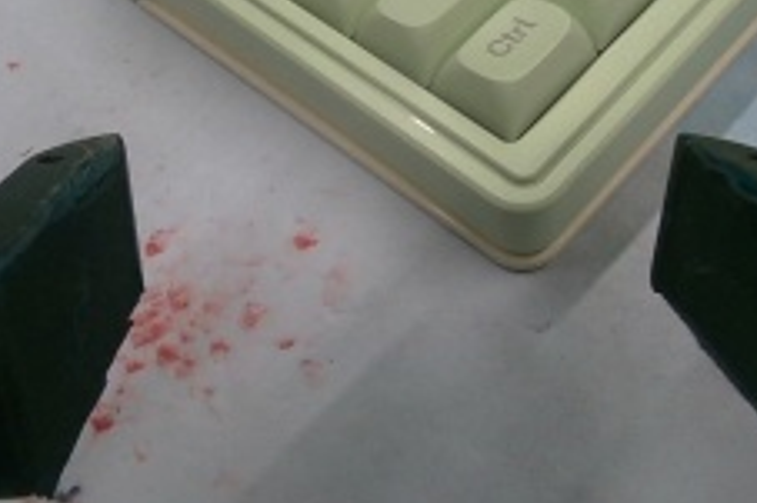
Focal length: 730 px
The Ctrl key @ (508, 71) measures 2 cm across.
